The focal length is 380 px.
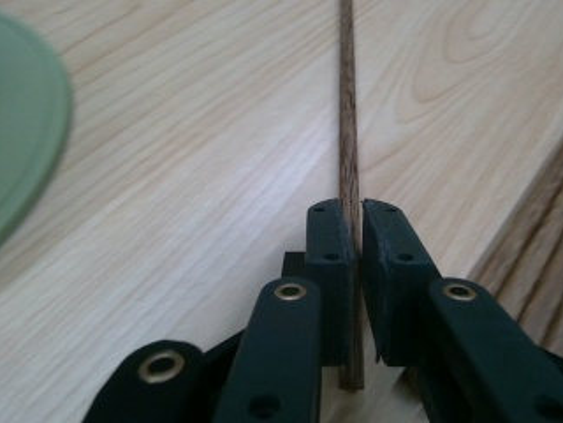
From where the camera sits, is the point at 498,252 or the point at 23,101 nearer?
the point at 498,252

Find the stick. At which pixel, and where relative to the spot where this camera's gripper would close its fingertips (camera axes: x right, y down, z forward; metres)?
[347,106], offset (0.006, -0.047, 0.031)

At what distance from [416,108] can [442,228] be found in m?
0.052

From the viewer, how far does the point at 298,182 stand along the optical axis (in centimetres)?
12.6

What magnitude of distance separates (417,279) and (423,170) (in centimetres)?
6.5

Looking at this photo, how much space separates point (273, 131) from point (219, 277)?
57 mm

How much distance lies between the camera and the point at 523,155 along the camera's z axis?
0.428ft

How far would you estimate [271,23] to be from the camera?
17.0cm

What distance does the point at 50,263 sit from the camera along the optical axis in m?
0.113

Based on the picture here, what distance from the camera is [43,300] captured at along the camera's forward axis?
0.108 m

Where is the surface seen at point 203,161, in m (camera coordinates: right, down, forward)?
(-0.026, -0.017, 0.131)

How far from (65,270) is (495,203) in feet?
0.435

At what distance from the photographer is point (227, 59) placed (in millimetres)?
158

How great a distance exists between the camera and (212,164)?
131 millimetres

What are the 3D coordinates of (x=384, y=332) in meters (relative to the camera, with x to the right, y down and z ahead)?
(0.021, 0.024, 0.076)

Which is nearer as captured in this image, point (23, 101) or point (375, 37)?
point (23, 101)

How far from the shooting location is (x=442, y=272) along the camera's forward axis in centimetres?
10.9

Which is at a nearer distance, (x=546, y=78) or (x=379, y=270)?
(x=379, y=270)
